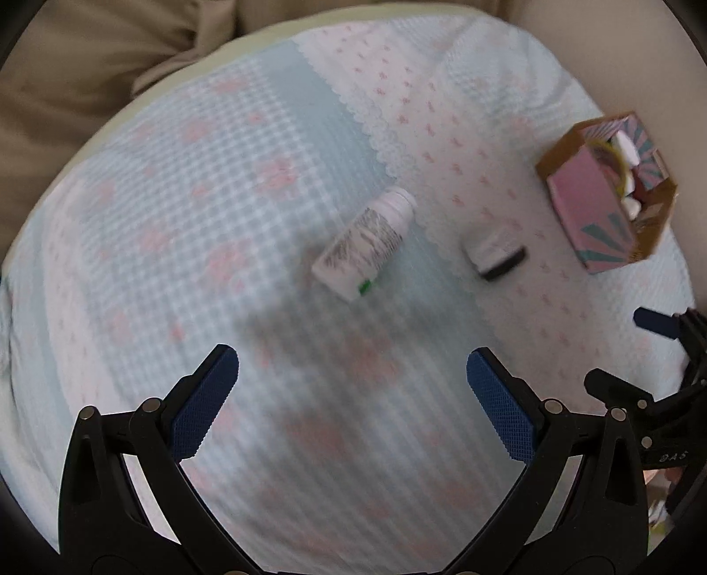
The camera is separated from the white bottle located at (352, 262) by 22.8 centimeters.
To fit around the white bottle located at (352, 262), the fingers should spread 4.5 centimeters.
